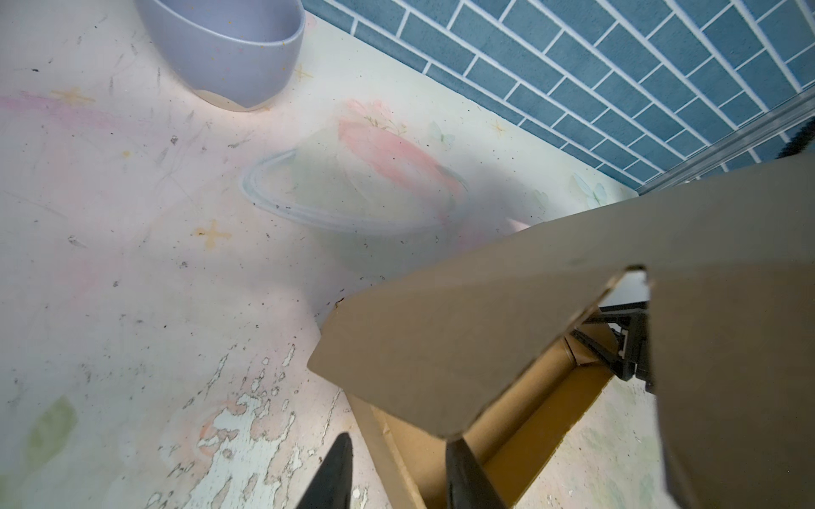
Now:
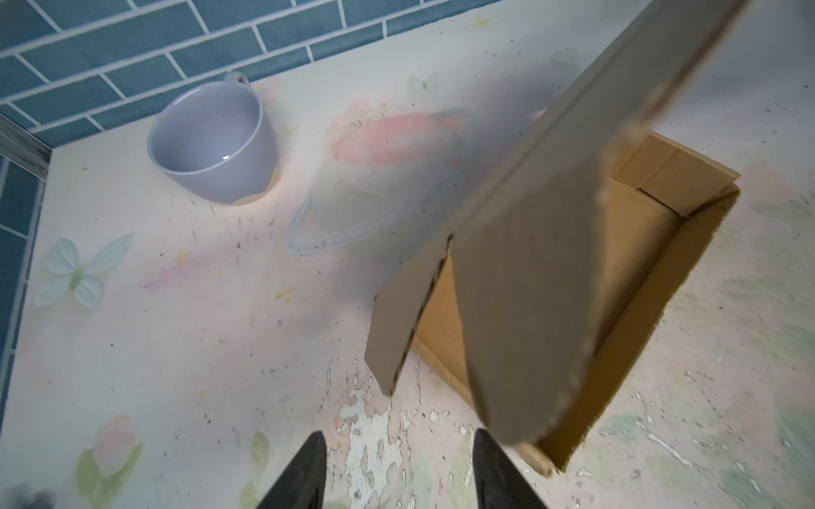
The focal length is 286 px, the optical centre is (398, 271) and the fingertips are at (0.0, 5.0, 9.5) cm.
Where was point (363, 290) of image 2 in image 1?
[311, 284]
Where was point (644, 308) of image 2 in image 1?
[539, 432]
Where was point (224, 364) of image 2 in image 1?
[60, 275]
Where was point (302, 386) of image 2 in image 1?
[176, 361]
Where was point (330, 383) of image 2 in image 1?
[220, 374]
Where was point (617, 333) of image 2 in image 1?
[507, 449]
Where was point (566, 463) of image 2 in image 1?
out of view
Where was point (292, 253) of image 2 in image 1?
[244, 194]
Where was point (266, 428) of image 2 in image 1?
[83, 400]
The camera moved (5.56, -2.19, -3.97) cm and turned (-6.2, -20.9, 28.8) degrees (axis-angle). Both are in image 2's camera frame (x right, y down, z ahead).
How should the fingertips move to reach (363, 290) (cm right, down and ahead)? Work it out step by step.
Same point in image 1: (311, 284)
Lens distortion: small
Corrected for the turn = (311, 284) rotated by (6.2, 20.9, -28.8) degrees = (423, 267)
Parallax in x = 423 - 363 = 60 px
Pixels from centre = 423 - 398 = 25 px
Depth = (focal length * move right - pixels from centre * move ahead) / parallax = (286 * 5.56 - 25 * (-3.97)) / 60 = (1590.16 - (-99.25)) / 60 = 1689.41 / 60 = 28.2 cm
Right of the camera ~ -3.4 cm
Down from the camera ~ 1.7 cm
From the fingertips = (right, down, depth) - fingertips = (-3.4, 1.7, 28.2) - (0.0, 5.0, 9.5) = (-3.4, -3.3, 18.7) cm
Would closing now pinch that exact spot? no
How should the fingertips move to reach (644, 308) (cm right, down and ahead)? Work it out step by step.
Same point in image 1: (539, 432)
Lens distortion: small
Corrected for the turn = (539, 432) rotated by (6.2, 20.9, -28.8) degrees = (773, 301)
Parallax in x = 773 - 644 = 129 px
Pixels from centre = 773 - 398 = 375 px
Depth = (focal length * move right - pixels from centre * move ahead) / parallax = (286 * 5.56 - 375 * (-3.97)) / 129 = (1590.16 - (-1488.75)) / 129 = 3078.91 / 129 = 23.9 cm
Right of the camera ~ 20.7 cm
Down from the camera ~ 2.8 cm
From the fingertips = (right, down, depth) - fingertips = (20.7, 2.8, 23.9) - (0.0, 5.0, 9.5) = (20.7, -2.2, 14.4) cm
Would closing now pinch that exact spot? no
